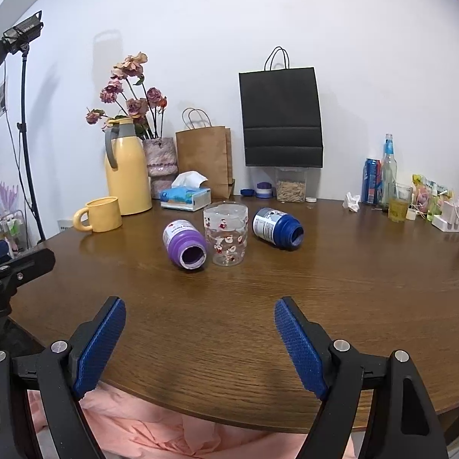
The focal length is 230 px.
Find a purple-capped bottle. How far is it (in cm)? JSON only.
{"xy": [185, 244], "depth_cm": 35.1}
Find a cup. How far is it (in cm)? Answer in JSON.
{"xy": [226, 220], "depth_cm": 34.3}
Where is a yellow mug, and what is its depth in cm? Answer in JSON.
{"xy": [103, 212], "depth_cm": 57.7}
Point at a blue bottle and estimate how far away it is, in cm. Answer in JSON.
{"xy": [276, 227], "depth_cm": 40.3}
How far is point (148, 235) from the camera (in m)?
0.545
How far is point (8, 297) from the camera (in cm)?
10.0
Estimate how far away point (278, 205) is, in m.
0.709
